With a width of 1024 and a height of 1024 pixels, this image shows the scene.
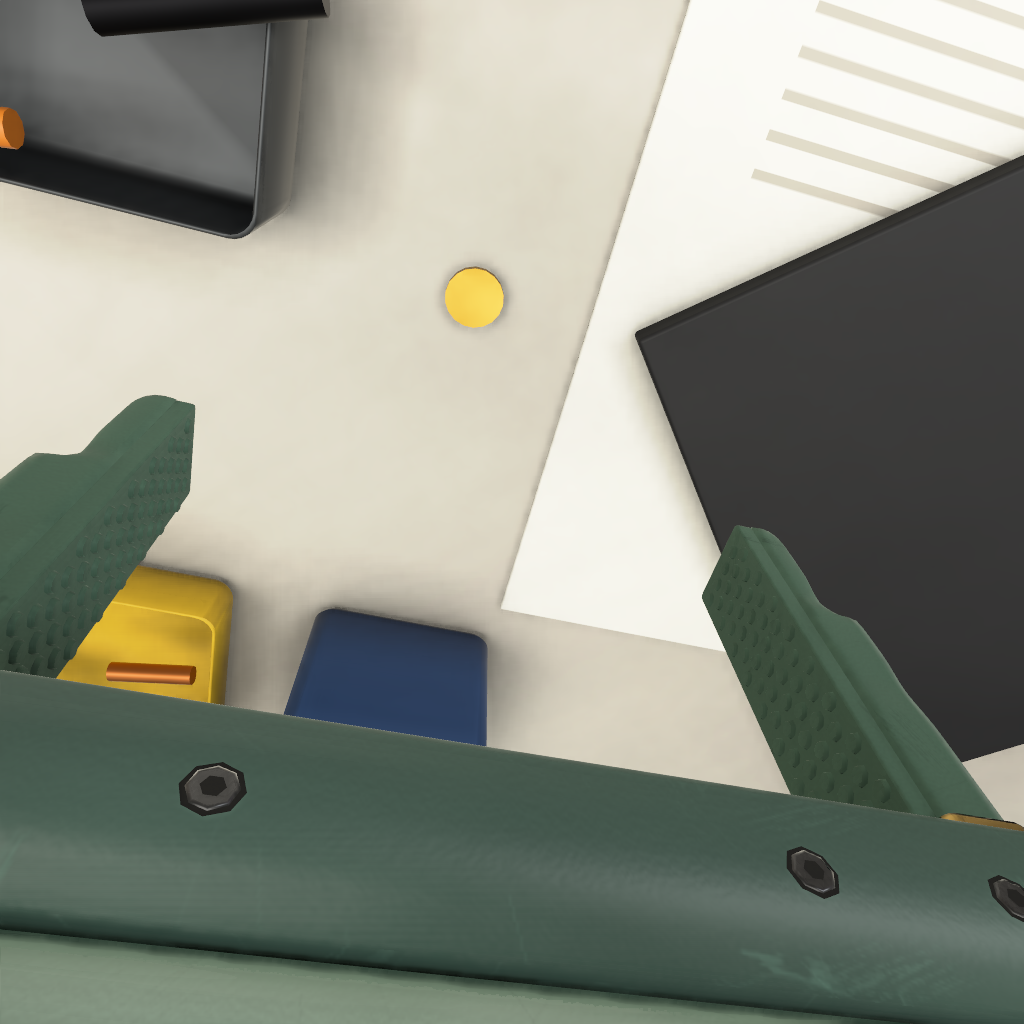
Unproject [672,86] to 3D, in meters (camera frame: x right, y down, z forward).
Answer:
(0.063, -0.166, 0.286)

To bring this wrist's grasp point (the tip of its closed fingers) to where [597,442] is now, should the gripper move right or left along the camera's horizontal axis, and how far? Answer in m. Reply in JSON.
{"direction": "right", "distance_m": 0.051}

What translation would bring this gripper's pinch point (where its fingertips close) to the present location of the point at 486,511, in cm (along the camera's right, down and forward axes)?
(-0.5, 0.0, 23.3)

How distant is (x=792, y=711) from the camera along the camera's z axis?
0.123 m

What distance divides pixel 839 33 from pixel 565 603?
0.937ft

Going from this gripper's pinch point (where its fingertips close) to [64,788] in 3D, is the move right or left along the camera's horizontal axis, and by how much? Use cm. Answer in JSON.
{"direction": "left", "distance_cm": 2.3}

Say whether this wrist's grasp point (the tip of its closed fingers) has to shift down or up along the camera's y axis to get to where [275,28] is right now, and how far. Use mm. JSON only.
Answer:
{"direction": "up", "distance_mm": 154}

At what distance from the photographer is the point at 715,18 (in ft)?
0.903

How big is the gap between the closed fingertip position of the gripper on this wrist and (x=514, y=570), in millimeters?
251

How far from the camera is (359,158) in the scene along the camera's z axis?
0.982ft

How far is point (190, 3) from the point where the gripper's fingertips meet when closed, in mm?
183

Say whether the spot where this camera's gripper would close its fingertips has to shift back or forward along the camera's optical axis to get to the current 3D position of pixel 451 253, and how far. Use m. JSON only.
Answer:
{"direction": "forward", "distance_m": 0.167}

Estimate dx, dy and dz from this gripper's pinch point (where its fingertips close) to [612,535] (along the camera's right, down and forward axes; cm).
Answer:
(6.2, 1.3, 23.9)

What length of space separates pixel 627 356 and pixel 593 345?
0.056 feet

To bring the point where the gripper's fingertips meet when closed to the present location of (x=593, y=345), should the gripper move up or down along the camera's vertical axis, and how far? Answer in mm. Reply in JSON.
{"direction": "up", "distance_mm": 76}

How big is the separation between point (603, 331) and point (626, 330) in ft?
0.034

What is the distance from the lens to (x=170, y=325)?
13.08 inches

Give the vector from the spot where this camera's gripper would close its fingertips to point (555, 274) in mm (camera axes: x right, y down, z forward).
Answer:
(28, -104, 172)

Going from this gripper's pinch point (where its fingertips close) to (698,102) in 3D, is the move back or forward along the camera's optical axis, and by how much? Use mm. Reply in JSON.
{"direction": "forward", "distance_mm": 137}

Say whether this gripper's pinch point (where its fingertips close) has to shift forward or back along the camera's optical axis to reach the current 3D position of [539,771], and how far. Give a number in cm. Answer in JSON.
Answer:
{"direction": "back", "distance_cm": 8.7}
